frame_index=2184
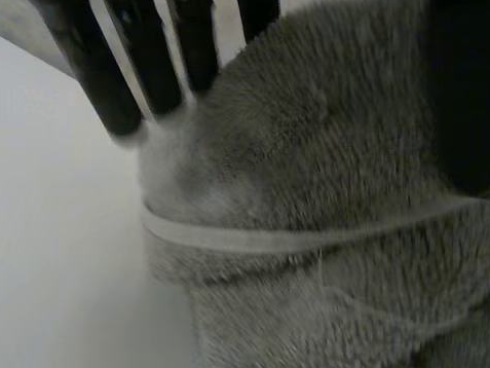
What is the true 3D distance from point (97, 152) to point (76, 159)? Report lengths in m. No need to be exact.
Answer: 0.03 m
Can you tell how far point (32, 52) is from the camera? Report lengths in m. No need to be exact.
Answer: 0.49 m
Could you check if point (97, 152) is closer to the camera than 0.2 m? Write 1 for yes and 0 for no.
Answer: 0
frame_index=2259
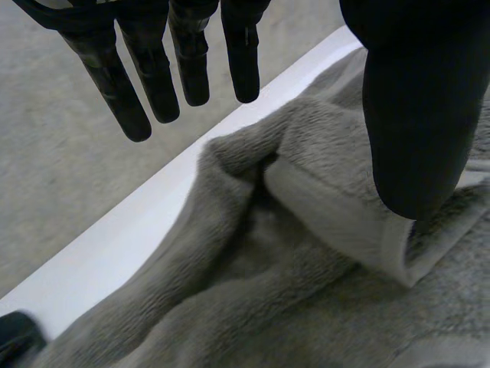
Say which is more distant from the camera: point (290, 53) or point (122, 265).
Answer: Point (290, 53)
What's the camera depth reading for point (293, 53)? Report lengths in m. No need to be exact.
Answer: 0.81 m
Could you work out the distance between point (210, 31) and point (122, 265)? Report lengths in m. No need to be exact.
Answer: 0.54 m
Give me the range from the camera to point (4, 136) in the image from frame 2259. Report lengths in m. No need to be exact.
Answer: 0.47 m
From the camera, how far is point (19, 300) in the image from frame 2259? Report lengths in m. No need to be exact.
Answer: 0.42 m
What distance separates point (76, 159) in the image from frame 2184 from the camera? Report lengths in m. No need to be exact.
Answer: 0.41 m
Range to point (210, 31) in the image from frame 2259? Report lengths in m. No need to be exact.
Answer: 0.66 m
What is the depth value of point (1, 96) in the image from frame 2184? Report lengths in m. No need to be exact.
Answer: 0.41 m
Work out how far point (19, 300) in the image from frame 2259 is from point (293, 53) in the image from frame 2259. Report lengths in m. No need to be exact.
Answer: 0.79 m
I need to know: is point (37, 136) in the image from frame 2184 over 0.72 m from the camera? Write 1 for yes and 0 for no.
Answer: 0
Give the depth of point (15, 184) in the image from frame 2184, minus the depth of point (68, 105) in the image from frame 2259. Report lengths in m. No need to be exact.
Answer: -0.16 m
